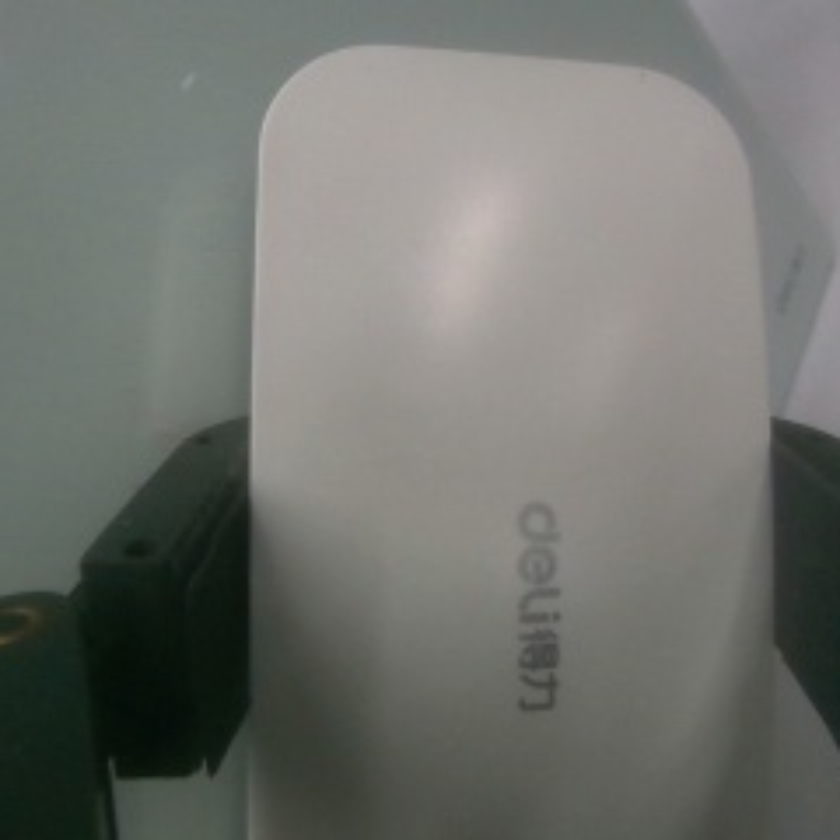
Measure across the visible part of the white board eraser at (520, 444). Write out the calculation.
True size ≈ 5.8 cm
Opposite edges: (253, 444), (768, 444)
Size in the image = 768 - 253 = 515 px
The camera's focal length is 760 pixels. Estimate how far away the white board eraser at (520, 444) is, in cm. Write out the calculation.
Distance from the camera = focal length · true size / size in the image = 760 · 5.8 / 515 = 8.6 cm
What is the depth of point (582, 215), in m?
0.086
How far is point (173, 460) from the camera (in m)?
0.096
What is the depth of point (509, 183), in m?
0.086
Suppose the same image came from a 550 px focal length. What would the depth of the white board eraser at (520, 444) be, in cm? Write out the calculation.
Distance from the camera = focal length · true size / size in the image = 550 · 5.8 / 515 = 6.2 cm
